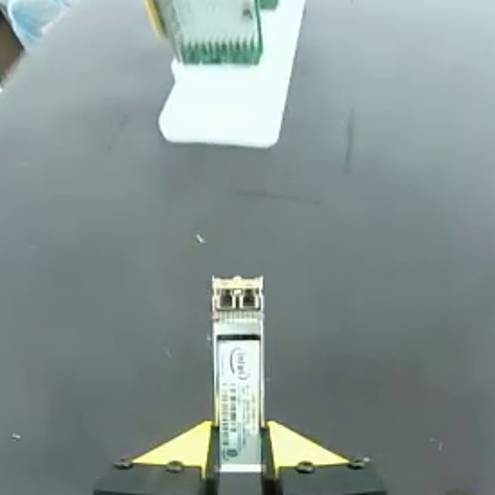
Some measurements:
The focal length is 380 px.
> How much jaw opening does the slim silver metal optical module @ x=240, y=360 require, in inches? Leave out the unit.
0.5
